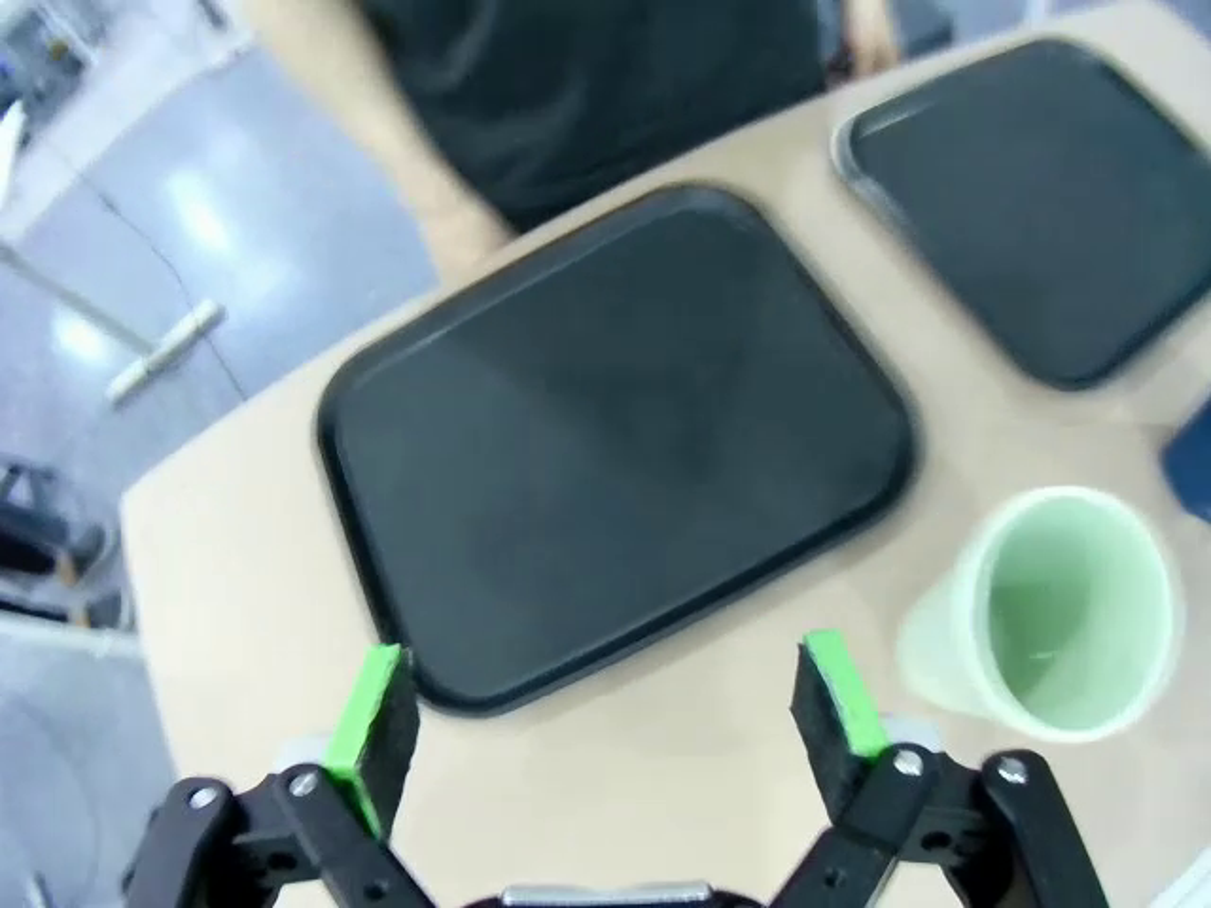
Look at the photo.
Operator: Measure the width of the black tray at <636, 420> from the image.
Robot: 0.339m
Operator: Which sits closer to the camera, the black tray at <636, 420> or the pale green tumbler, in this frame?
Robot: the pale green tumbler
